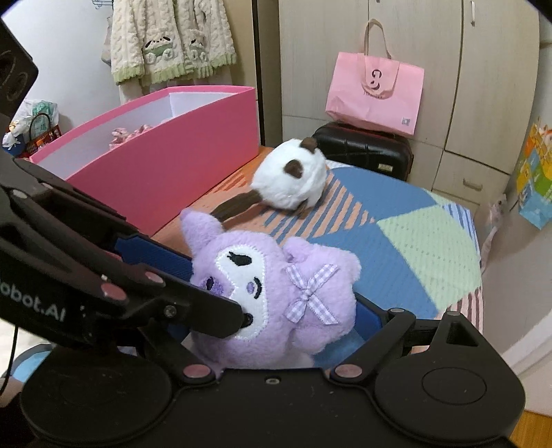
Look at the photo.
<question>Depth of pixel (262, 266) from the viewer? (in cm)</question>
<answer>12.1</answer>
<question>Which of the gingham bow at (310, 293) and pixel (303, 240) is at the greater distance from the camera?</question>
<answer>pixel (303, 240)</answer>
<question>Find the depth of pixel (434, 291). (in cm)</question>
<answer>20.1</answer>
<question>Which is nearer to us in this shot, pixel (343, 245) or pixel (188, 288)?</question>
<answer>pixel (188, 288)</answer>
